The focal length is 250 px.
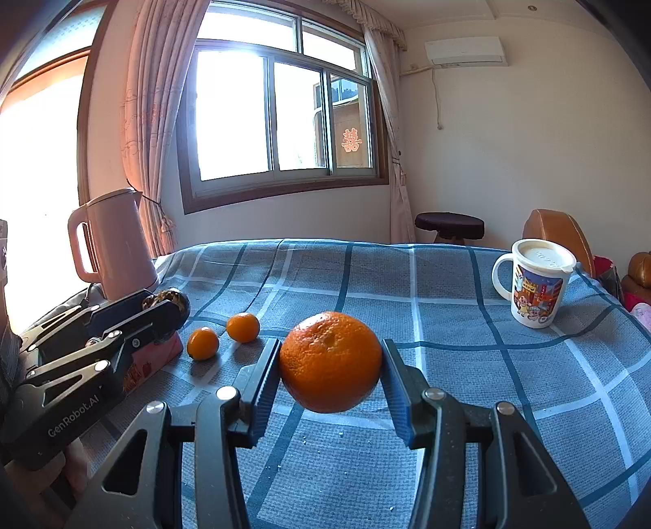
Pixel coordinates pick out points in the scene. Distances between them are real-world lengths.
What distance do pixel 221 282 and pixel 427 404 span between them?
42.2 centimetres

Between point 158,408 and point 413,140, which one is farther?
point 413,140

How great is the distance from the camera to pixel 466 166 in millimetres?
1891

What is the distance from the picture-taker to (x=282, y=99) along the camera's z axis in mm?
1354

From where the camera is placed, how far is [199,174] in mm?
1110

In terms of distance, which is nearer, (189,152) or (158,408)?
(158,408)

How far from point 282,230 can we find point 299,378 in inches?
59.55

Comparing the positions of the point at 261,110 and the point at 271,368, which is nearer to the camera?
the point at 271,368

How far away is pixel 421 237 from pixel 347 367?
2470 millimetres

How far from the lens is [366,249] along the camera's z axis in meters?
0.407

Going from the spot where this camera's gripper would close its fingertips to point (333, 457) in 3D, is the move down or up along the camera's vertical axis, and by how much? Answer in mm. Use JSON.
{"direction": "down", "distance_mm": 90}

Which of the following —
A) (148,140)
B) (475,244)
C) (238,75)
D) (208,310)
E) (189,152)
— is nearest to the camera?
(208,310)

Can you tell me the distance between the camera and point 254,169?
1.390m

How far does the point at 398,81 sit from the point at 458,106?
0.668m

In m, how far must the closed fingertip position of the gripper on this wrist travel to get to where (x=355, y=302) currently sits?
0.224

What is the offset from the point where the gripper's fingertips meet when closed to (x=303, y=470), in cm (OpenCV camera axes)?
(-1.8, 9.6, 0.7)

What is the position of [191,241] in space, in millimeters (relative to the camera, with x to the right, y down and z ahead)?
(-696, -198, 1129)

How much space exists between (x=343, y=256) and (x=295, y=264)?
8.3cm

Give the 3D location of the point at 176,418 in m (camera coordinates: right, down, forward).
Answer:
(-0.051, 0.047, 0.064)

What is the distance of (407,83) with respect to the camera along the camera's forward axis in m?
1.889

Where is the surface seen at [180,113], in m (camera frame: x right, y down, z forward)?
(-0.737, -0.831, 0.870)

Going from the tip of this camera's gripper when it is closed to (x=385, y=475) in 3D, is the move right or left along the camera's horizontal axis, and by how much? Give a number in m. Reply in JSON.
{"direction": "right", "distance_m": 0.037}

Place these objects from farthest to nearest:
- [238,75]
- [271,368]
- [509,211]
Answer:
[509,211], [238,75], [271,368]

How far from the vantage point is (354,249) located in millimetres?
412

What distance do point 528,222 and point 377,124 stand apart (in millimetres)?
1565

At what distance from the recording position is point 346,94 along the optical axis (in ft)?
5.732

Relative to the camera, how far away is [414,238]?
7.827 feet
